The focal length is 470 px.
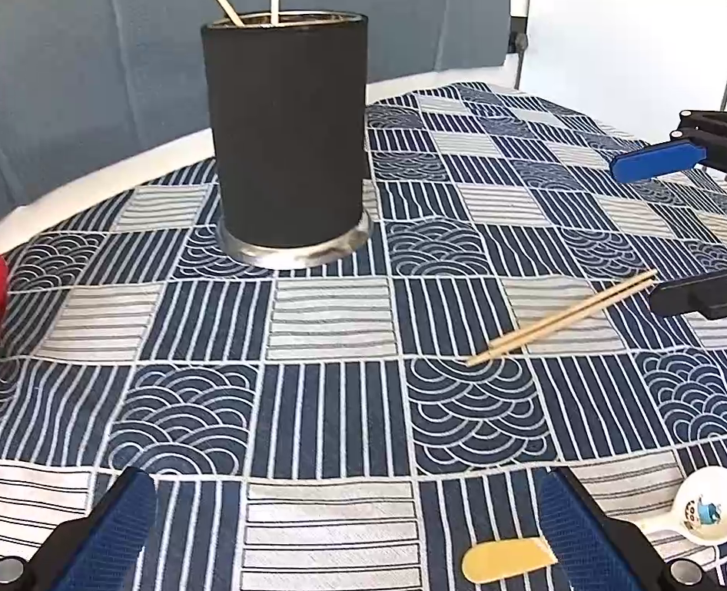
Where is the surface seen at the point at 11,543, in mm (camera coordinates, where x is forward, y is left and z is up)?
(152, 165, -112)

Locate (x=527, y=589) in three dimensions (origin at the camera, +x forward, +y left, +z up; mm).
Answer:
(159, -69, -119)

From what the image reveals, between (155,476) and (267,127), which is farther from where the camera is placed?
(267,127)

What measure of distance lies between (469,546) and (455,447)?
0.168ft

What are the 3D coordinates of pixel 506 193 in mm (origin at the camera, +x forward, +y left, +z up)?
(427, -134, 98)

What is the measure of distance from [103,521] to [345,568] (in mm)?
119

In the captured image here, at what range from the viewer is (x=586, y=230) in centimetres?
38.8

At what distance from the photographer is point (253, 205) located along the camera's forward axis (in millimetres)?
303

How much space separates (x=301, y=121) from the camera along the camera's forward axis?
26.6 centimetres

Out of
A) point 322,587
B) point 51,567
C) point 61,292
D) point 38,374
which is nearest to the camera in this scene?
point 51,567

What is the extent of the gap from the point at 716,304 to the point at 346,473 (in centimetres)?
17.7

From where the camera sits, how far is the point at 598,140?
1.978 ft

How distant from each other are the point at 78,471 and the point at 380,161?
38.8cm

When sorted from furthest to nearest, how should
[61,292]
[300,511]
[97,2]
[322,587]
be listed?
[97,2], [61,292], [300,511], [322,587]

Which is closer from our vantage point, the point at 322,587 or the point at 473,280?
the point at 322,587

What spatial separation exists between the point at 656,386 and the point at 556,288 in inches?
3.98

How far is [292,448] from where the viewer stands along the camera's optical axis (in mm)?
211

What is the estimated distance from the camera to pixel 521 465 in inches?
8.11

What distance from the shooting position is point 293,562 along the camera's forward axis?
0.549 feet

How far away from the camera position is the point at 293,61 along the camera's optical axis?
0.790ft

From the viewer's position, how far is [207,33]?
9.53 inches

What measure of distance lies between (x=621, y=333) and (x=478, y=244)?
0.413 feet

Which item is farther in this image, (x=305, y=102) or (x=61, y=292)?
(x=61, y=292)
